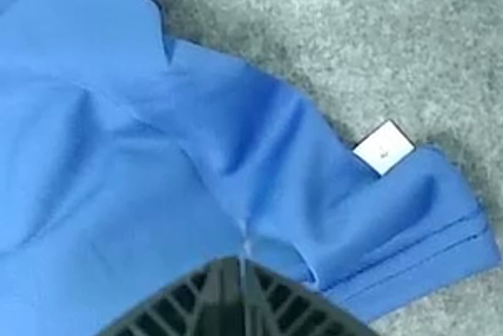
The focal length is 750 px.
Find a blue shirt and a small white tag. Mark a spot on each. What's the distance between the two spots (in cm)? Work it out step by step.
Blue shirt: at (4, 154), depth ~ 23.1 cm
Small white tag: at (381, 149), depth ~ 25.2 cm
Difference across the image ~ 11.8 cm
Depth difference = 25.2 - 23.1 = 2.1 cm
Total distance = sqrt(difference across the image**2 + depth difference**2) = sqrt(11.8**2 + 2.1**2) = 12.0 cm
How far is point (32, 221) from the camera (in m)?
0.226
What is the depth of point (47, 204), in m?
0.228
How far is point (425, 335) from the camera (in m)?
0.257
